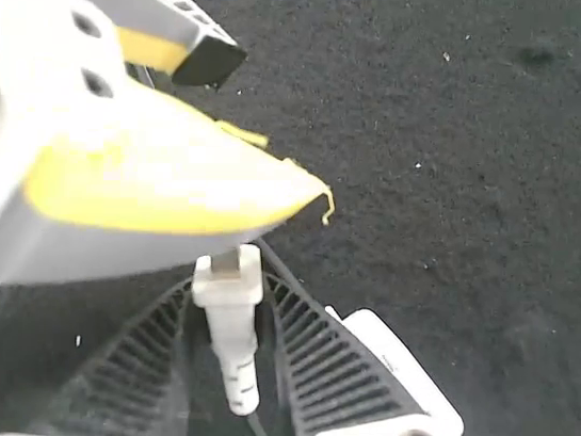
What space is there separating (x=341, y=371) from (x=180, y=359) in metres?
0.032

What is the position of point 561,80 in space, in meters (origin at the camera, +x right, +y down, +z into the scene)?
(0.137, -0.070, 0.253)

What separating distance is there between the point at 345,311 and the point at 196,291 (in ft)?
0.263

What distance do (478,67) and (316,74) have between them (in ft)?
0.279

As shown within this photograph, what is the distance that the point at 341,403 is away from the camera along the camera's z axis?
8.6 centimetres

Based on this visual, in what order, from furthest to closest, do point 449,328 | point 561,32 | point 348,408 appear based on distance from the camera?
point 561,32, point 449,328, point 348,408

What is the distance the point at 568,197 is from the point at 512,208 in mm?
32

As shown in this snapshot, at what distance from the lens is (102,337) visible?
15.5cm

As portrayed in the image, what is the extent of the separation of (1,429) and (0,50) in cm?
13.2

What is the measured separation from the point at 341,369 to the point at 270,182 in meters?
0.039

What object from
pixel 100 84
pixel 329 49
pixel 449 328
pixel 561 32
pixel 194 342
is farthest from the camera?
pixel 561 32

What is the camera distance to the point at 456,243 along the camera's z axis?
0.660 ft

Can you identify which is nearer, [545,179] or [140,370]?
[140,370]

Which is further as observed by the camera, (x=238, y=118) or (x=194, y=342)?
(x=238, y=118)

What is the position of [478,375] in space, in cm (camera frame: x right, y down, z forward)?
(6.9, 5.9, 18.3)

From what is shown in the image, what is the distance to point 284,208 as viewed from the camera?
0.087 m

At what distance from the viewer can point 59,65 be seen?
54mm

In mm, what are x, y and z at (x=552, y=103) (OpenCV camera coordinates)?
(129, -56, 246)

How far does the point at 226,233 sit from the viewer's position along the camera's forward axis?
7.6 centimetres

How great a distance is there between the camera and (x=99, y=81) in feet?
0.197

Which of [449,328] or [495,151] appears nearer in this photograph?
[449,328]

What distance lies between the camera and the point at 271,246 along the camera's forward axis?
18.0 cm

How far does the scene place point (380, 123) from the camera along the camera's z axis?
0.213 meters
